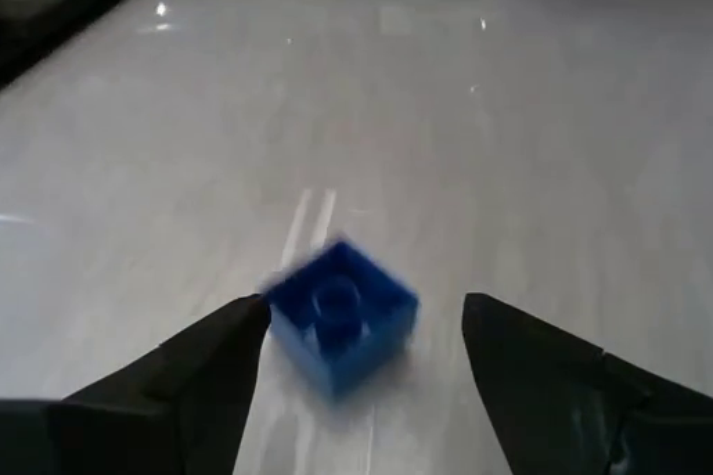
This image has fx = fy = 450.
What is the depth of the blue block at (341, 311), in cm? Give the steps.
Physical size ≈ 3.6 cm
Edge pixels: (304, 265), (382, 362)
Apparent size = √((382 - 304)² + (362 - 265)²) = 124 px
Distance from the camera = focal length · physical size / apparent size = 450 · 3.6 / 124 = 13.1 cm
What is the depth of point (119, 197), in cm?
19.7
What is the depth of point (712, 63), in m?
0.23
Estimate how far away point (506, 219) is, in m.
0.17
